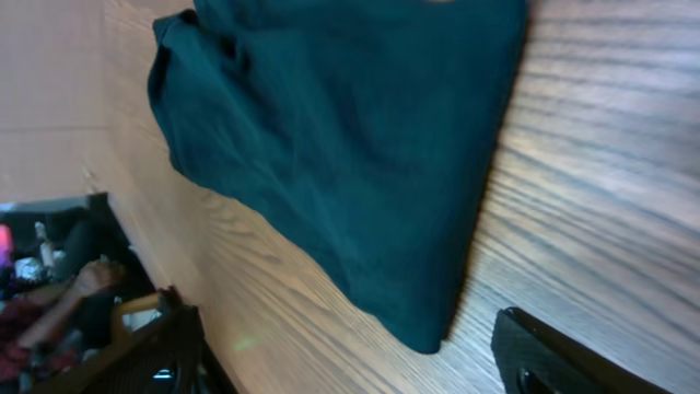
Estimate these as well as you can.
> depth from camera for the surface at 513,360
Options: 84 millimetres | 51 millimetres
84 millimetres
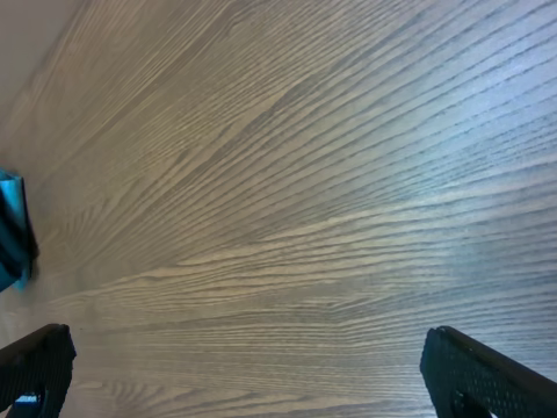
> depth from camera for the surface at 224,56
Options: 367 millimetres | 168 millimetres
367 millimetres
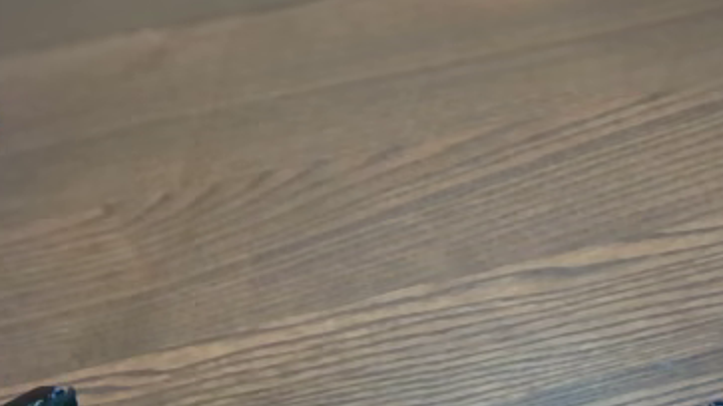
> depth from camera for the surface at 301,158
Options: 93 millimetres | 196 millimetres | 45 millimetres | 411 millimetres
411 millimetres
